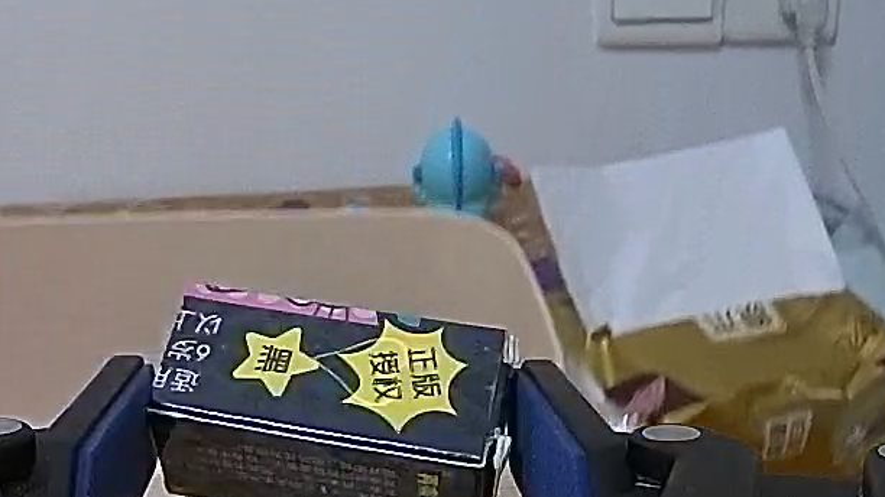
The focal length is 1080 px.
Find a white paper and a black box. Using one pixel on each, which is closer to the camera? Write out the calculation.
White paper: pixel (719, 226), depth: about 42.2 cm
Black box: pixel (365, 415), depth: about 12.3 cm
Compare the depths: 12.3 < 42.2
Closer: black box
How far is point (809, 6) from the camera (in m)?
0.66
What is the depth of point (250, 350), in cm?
13.0
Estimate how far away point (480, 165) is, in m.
0.60
